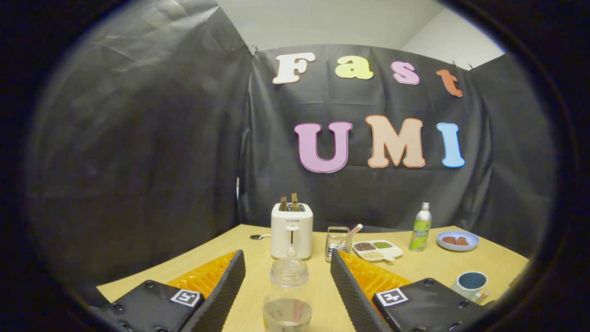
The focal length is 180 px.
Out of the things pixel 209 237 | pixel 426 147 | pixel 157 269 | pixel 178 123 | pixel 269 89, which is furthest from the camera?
pixel 269 89

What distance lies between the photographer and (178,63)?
1.459ft

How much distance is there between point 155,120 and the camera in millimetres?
402

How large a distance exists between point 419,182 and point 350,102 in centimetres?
62.9

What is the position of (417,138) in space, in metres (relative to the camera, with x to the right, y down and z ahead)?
(0.674, -0.191, 0.834)

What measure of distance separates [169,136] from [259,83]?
2.570 ft

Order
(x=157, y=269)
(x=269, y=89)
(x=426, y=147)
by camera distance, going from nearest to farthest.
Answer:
(x=157, y=269)
(x=426, y=147)
(x=269, y=89)

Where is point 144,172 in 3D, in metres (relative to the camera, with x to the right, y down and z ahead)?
(-0.409, 0.007, 0.367)

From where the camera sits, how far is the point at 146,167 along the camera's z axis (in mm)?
375

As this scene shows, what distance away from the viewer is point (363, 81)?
94.5cm

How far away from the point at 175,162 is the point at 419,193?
1105mm

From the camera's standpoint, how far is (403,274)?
31.9 centimetres

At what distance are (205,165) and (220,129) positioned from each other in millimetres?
207

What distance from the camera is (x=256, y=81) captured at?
3.427 ft

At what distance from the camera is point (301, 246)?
46.1 cm

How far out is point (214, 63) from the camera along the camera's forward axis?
25.98 inches

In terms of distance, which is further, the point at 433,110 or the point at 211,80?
the point at 433,110

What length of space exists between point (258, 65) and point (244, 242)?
1.231m

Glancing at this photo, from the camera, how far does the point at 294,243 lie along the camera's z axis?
18.02 inches

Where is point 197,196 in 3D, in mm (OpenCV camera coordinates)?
(-349, 117, 575)

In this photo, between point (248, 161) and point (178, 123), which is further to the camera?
point (248, 161)

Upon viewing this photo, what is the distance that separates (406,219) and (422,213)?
389mm

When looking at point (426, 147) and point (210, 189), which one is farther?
point (426, 147)
